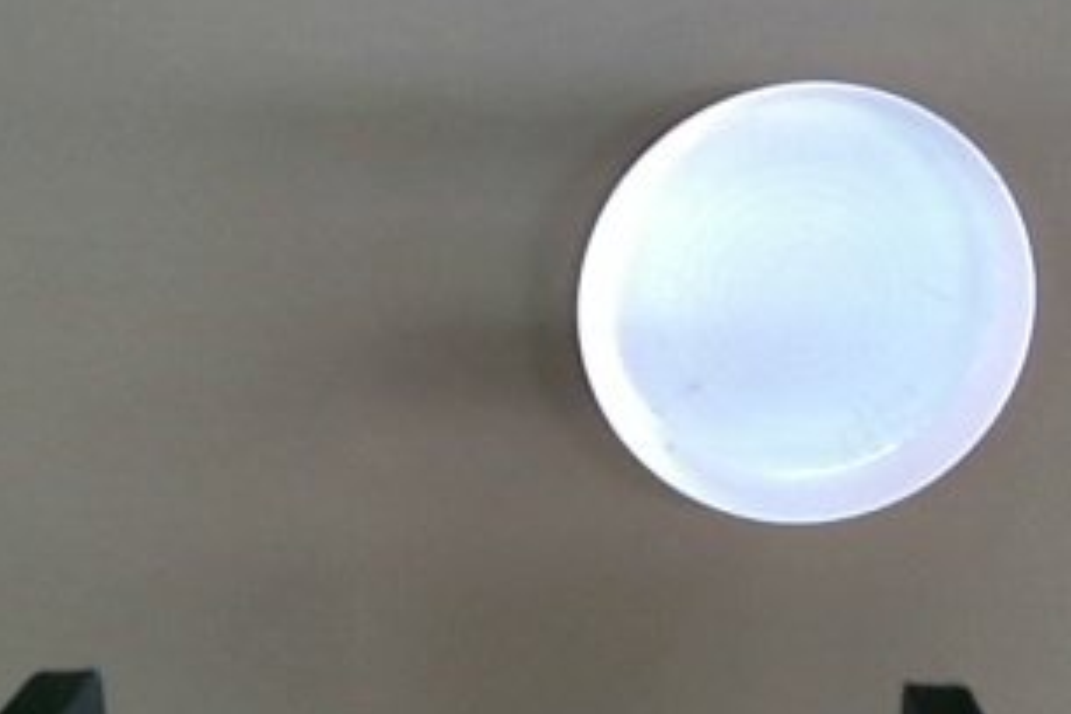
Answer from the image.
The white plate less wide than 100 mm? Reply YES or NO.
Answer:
NO.
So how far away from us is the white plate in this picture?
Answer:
560 mm.
